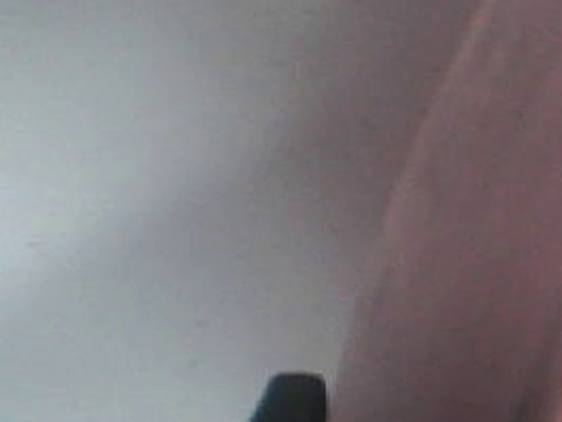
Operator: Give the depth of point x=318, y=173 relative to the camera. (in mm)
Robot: Point x=318, y=173 lies at roughly 183mm from the camera.
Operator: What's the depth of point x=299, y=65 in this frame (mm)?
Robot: Point x=299, y=65 lies at roughly 174mm from the camera.
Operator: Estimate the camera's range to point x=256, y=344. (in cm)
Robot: The depth of point x=256, y=344 is 19cm.
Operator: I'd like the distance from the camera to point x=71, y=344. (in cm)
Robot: The camera sees point x=71, y=344 at a depth of 18cm.
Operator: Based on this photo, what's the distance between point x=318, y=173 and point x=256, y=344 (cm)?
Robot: The distance from point x=318, y=173 to point x=256, y=344 is 3cm.
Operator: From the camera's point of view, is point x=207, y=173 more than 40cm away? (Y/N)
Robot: N
